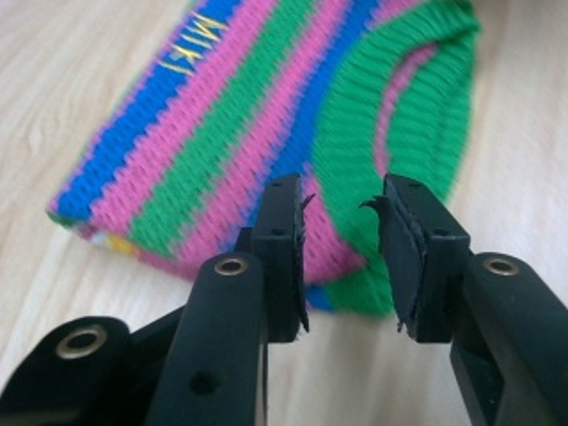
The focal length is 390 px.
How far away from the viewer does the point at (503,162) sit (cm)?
14.2 cm.
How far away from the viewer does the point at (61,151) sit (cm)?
18.6 cm.
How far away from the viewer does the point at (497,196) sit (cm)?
13.6 cm.
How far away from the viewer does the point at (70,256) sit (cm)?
15.6 cm.
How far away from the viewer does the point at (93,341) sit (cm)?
6.4 cm.
